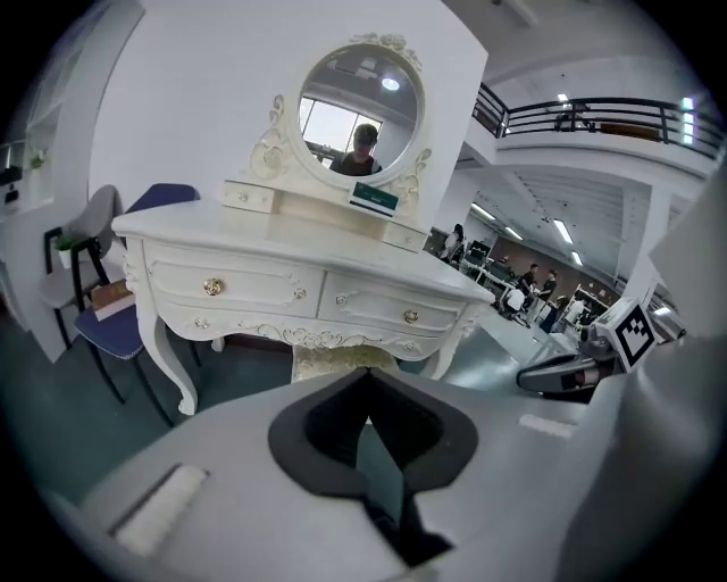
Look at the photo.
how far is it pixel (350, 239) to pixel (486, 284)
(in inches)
About 233.6 inches
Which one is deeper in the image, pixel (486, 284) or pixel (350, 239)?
Pixel (486, 284)
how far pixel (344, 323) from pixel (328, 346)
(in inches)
About 3.0 inches
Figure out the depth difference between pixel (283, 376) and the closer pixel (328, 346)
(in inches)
About 15.3 inches
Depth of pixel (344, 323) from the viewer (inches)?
About 14.7 inches
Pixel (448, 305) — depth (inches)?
About 15.6 inches
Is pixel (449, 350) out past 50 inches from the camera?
No
